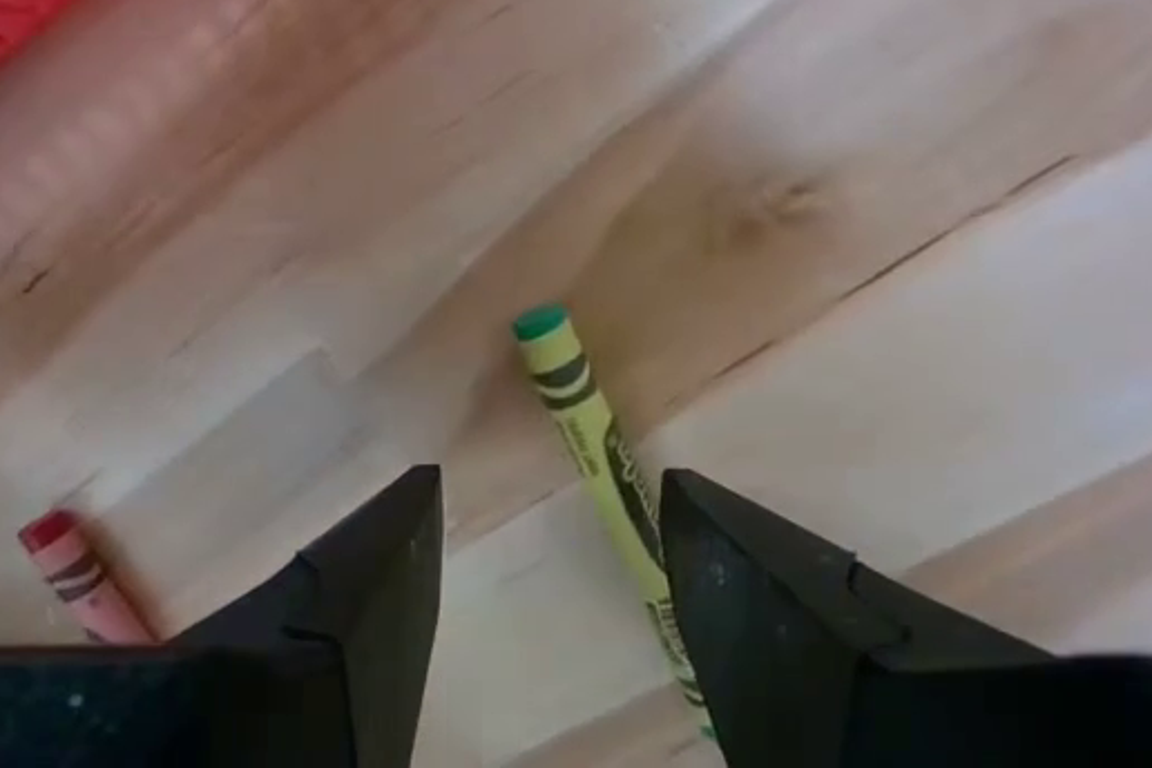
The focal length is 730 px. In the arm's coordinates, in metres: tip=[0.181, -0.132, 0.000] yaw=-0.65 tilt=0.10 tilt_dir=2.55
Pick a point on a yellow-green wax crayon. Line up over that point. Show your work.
Yellow-green wax crayon: at (599, 443)
Spot straight below the gripper: (556, 463)
Gap right in the image ≈ 0.006 m
Gap up in the image ≈ 0.005 m
Image right, in the arm's axes = (cos(yaw), sin(yaw)) = (cos(-0.65), sin(-0.65)) = (0.796, -0.605)
Image up, in the arm's axes = (-sin(yaw), cos(yaw)) = (0.605, 0.796)
Move = gap right × image right + gap up × image up = 0.006 × (0.796, -0.605) + 0.005 × (0.605, 0.796) = (0.008, 0.000) m
Goal = tip + move = (0.181, -0.132) + (0.008, 0.000) = (0.189, -0.132) m
Distance to move = √(0.008² + 0.000²) = 0.008 m
Already lined up (within 0.02 m)? 0.008 < 0.02, so yes
